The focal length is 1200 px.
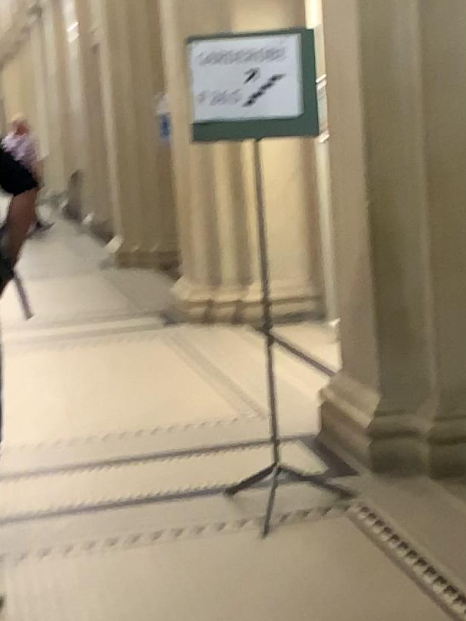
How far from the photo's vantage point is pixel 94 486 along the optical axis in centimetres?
501

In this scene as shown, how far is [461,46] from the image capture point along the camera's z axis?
15.2 feet

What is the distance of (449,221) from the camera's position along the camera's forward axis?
4793 mm

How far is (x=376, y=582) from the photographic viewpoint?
3871 millimetres

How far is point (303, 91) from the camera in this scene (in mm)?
4325

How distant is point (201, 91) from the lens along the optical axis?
440 centimetres

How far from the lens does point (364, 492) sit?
15.6ft
